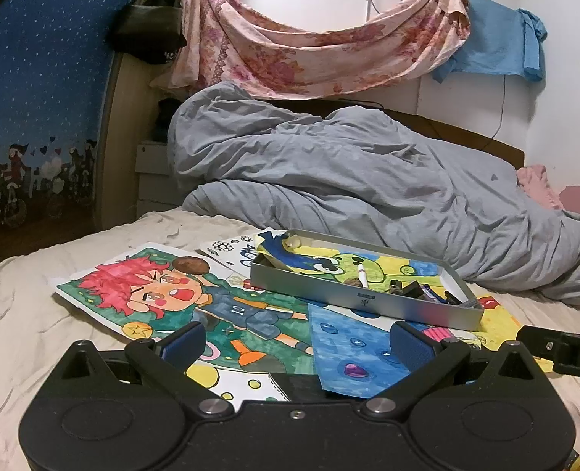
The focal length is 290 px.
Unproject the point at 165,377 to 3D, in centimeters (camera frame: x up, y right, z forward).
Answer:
(-3.9, -3.5, 6.7)

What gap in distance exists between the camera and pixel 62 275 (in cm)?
30.8

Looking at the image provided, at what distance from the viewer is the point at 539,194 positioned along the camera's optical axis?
29.65 inches

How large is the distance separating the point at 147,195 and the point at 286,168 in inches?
31.51

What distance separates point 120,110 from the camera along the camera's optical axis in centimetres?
97.8

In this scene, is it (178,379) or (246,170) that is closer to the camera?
(178,379)

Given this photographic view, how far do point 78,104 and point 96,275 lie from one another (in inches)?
33.09

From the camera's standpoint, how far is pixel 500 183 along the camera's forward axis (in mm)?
673

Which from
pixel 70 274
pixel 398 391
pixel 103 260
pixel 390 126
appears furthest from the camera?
pixel 390 126

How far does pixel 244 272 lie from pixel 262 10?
174.3 cm

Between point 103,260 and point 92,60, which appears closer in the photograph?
point 103,260

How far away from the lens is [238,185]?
76.9 centimetres

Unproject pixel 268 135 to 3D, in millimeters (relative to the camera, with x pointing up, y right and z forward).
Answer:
(289, -62, 794)

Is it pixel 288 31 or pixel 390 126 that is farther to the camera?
pixel 288 31

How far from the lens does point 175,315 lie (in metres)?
0.29

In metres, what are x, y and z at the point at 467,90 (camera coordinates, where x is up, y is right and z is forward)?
(0.811, 0.949, 1.188)

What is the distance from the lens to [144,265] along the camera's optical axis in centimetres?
40.1

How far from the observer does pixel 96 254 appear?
40.1 cm

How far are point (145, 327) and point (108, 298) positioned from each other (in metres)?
0.07

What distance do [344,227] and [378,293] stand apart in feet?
0.91

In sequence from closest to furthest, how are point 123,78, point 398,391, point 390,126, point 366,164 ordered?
point 398,391 → point 366,164 → point 390,126 → point 123,78

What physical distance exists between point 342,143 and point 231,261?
472 millimetres

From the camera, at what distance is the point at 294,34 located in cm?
106.9
